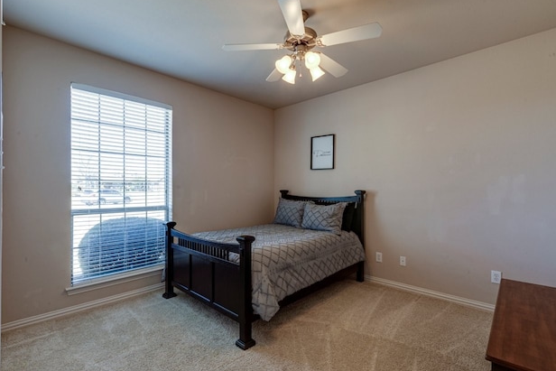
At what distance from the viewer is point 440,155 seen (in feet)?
9.69

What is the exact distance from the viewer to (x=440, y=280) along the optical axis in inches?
116

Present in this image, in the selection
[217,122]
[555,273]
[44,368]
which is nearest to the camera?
[44,368]

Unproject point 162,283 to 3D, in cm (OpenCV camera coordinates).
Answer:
(-136, 116, 325)

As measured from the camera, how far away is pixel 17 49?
7.75ft

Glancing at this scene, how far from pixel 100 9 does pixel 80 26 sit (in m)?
0.37

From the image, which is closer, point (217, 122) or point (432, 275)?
point (432, 275)

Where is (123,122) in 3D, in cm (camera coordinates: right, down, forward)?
(-165, -67, 297)

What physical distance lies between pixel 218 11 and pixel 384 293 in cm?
319

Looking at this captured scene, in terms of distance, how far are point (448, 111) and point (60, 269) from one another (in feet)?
13.6

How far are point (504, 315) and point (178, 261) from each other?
269 centimetres

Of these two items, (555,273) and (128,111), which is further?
(128,111)

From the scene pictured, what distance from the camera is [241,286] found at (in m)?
2.13

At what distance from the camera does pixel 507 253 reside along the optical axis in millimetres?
2551

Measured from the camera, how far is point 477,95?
2.72m

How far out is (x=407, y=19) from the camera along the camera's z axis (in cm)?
219

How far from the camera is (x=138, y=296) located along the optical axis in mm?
3002

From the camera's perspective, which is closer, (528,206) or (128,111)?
(528,206)

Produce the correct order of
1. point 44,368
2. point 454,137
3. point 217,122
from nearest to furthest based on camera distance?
point 44,368 → point 454,137 → point 217,122

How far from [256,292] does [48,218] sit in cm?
201

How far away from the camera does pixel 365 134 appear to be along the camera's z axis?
3.56 meters

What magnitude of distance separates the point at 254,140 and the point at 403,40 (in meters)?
2.47

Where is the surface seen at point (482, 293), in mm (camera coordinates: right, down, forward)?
(2021, 1071, 2685)
